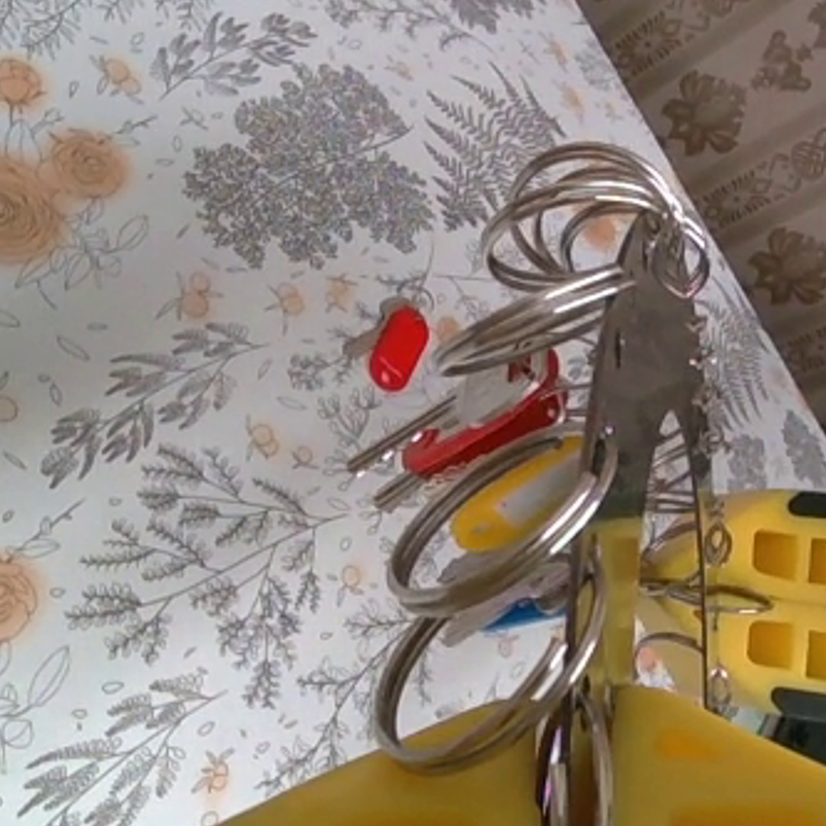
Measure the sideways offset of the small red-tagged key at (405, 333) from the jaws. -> left 7.5 centimeters
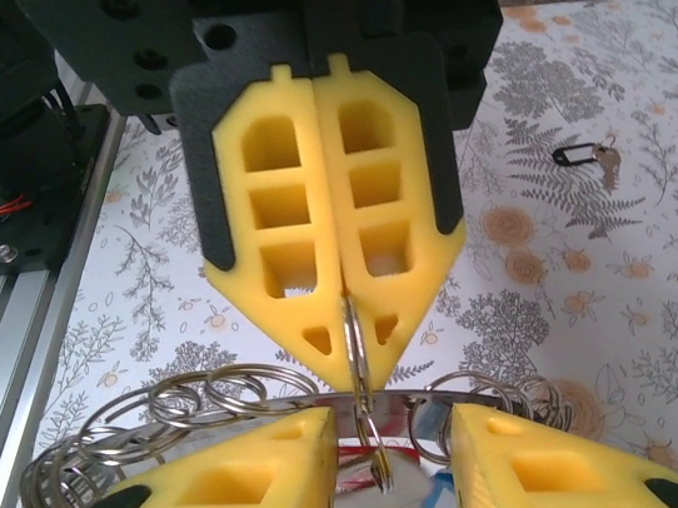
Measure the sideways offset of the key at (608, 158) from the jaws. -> right 19.5 centimeters
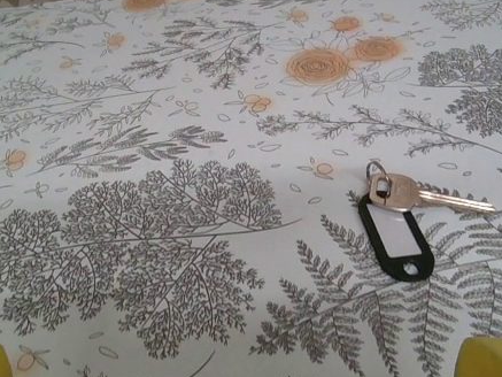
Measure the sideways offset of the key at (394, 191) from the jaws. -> right 7.7 centimeters
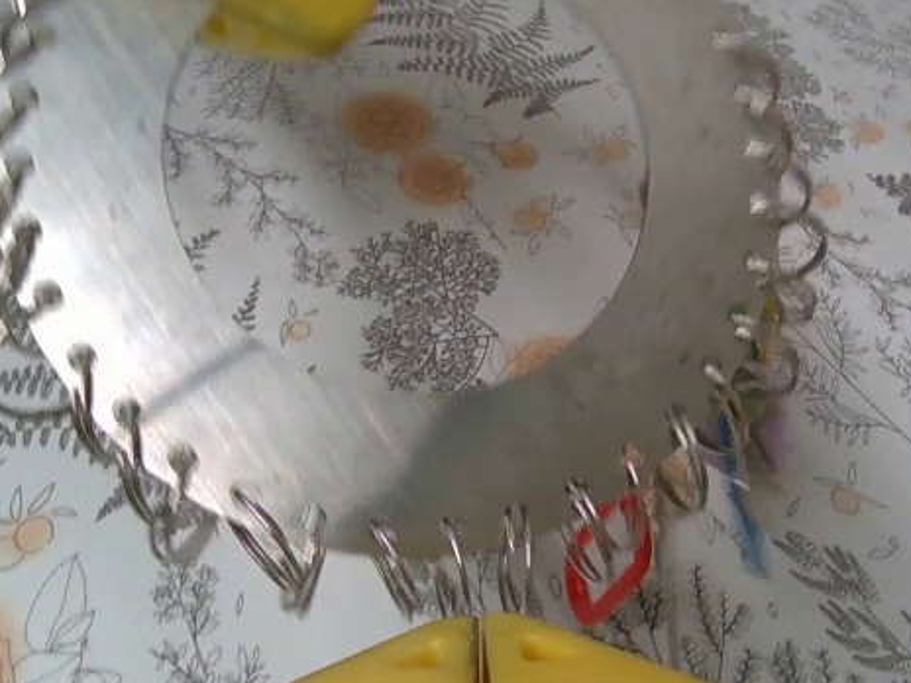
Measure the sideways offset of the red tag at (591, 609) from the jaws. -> right 3.3 centimeters
